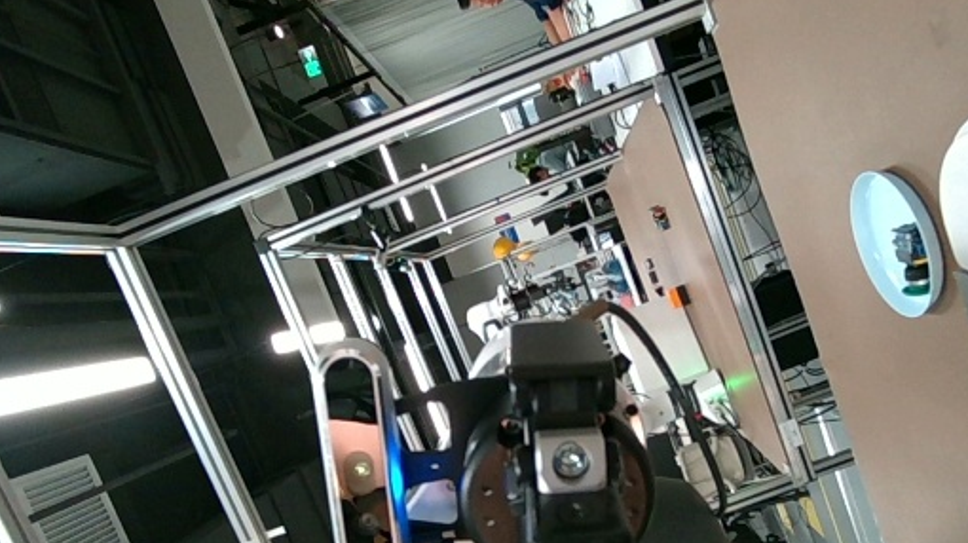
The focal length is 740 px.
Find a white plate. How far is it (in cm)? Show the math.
Pixel: (887, 202)
Edge pixels: (873, 171), (921, 313)
Apparent size = √((921 − 873)² + (313 − 171)²) = 150 px
True size ≈ 17.5 cm
Depth = focal length × true size ÷ apparent size = 740 × 17.5 ÷ 150 = 86.3 cm
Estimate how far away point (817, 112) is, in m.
0.986
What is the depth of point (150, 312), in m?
1.368
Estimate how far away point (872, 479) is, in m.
1.350
